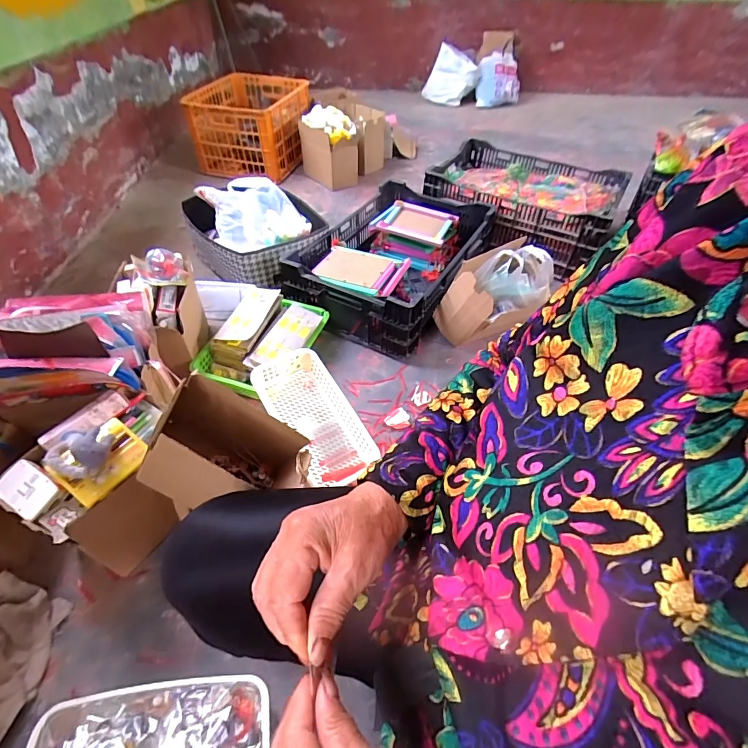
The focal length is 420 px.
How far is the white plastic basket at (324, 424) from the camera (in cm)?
76.1
